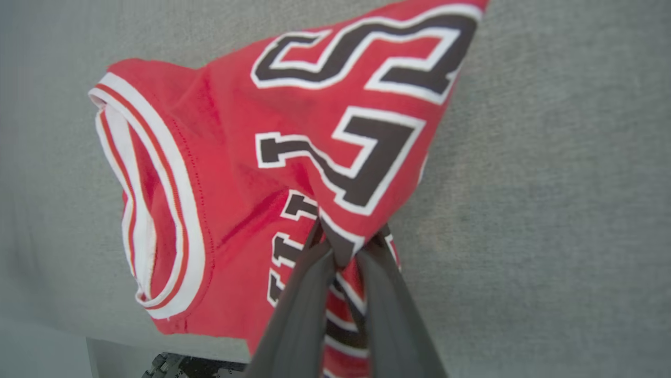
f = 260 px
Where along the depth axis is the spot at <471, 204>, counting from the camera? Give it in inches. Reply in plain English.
The range from the camera to the spot at <471, 204> is 4.3 in.
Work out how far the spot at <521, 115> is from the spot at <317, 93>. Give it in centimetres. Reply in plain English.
The distance from the spot at <521, 115> to the spot at <317, 93> is 8.6 cm.
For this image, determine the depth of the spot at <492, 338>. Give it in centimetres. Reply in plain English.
The spot at <492, 338> lies at roughly 11.3 cm from the camera.
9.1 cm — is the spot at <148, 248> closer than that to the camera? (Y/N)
N
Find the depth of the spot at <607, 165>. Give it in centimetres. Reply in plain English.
The camera sees the spot at <607, 165> at a depth of 9.2 cm.
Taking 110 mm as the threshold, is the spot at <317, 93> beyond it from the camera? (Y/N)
N
